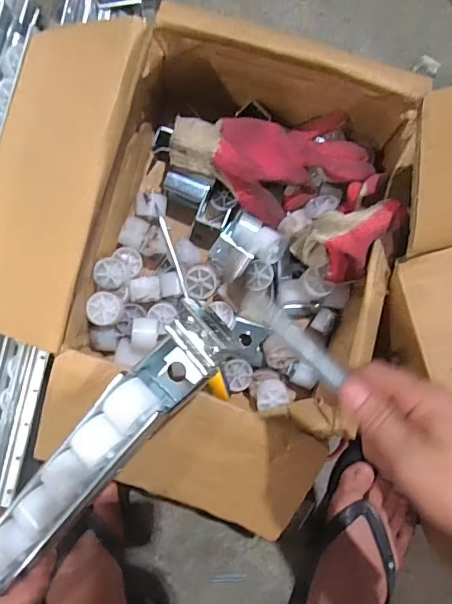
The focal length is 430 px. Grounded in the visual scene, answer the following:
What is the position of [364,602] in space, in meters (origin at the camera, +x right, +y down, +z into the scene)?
(0.142, 0.308, 0.439)

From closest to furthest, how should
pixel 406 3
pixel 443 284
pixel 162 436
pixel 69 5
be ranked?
pixel 443 284
pixel 162 436
pixel 69 5
pixel 406 3

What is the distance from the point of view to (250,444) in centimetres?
40.0

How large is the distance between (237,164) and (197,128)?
0.191ft

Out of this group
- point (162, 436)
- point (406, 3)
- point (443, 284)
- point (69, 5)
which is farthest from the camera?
point (406, 3)

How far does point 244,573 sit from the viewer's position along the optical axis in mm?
502

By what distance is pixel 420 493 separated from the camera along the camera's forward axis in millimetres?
229

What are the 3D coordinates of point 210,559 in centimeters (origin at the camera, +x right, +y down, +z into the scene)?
(-1.8, 30.2, 50.2)

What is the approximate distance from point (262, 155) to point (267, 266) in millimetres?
121

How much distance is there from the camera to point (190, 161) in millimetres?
454

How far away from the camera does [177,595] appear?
1.623ft

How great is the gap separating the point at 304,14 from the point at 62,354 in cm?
51.0

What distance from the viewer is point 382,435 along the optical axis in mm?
249

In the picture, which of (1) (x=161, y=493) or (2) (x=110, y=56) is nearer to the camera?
(2) (x=110, y=56)

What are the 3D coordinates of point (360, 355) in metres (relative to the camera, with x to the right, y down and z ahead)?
(0.122, 0.048, 0.387)

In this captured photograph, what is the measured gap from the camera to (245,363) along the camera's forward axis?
48.4 cm

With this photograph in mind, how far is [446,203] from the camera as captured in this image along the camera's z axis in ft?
1.185

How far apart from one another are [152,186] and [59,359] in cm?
23.4

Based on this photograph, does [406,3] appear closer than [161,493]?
No

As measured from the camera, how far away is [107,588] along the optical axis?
1.441 feet

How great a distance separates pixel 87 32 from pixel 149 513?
50.7 centimetres

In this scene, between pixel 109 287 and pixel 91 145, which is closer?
pixel 91 145

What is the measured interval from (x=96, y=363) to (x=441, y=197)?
0.333m
